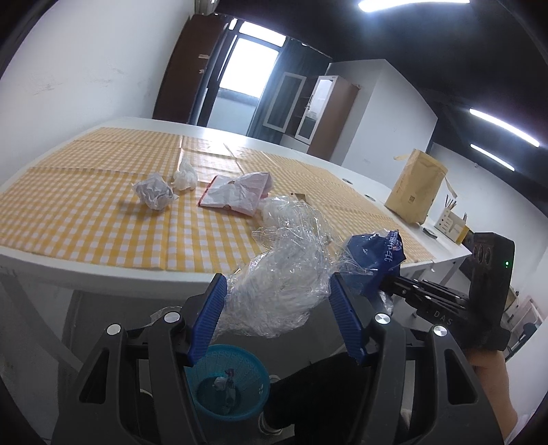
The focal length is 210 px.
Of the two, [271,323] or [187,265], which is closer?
[271,323]

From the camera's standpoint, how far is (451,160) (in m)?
3.922

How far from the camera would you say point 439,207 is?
317.4 centimetres

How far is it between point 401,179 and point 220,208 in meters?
0.877

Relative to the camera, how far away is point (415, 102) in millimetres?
2388

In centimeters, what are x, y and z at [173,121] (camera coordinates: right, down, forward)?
(-120.7, -124.0, 202.0)

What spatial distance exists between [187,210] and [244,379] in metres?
0.680

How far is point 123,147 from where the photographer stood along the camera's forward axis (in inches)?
18.51

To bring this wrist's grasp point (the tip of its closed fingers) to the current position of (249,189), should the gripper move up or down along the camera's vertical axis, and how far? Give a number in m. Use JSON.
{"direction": "up", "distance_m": 0.105}

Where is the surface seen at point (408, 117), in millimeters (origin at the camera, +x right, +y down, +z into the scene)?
(2058, -1722, 2508)

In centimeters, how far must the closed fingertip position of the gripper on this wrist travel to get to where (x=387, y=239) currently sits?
13.2

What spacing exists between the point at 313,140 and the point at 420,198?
2.104 m

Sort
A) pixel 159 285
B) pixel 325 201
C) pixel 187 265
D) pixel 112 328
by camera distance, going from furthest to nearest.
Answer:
pixel 325 201 → pixel 187 265 → pixel 159 285 → pixel 112 328

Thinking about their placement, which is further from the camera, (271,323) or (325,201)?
(325,201)

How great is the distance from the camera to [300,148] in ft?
9.267

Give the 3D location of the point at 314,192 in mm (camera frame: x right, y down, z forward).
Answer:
(123, -112, 673)

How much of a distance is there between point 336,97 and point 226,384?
3.077 metres

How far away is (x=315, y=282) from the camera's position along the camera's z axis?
0.125m

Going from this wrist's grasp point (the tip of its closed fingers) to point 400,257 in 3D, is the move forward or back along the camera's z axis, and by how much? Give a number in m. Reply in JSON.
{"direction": "forward", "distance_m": 0.062}

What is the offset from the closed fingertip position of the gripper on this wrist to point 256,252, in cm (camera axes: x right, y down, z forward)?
(-2.9, 0.0, 16.8)

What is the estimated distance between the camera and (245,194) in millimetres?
382

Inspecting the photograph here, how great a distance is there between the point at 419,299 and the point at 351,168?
2.858 m

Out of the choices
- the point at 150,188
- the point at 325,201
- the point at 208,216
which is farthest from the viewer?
the point at 325,201

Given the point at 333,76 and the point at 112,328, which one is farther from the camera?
the point at 333,76

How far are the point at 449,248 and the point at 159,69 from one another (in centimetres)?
272.2

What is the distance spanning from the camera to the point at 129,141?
1.724ft

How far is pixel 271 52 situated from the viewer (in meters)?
2.816
